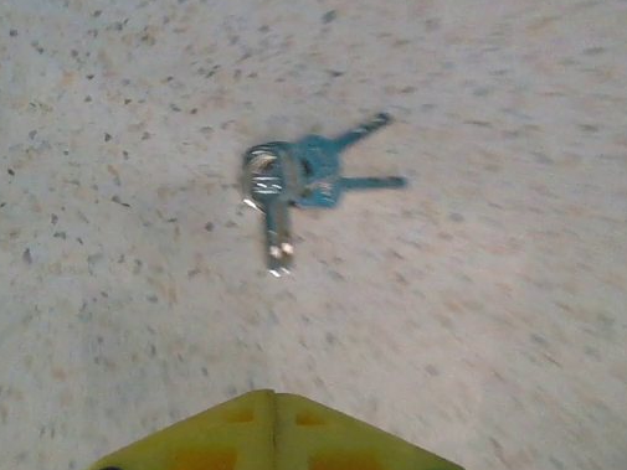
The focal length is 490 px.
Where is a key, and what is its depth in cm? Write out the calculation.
Position in the image: (278, 228)
Edges: (262, 145), (272, 273)
Span in pixels = sqrt((272 - 262)^2 + (273 - 145)^2) = 128 px
True span ≈ 3.7 cm
Depth = focal length * true span / span in pixels = 490 * 3.7 / 128 = 14.2 cm
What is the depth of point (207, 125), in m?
0.138
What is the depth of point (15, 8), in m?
0.127
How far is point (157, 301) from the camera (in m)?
0.138
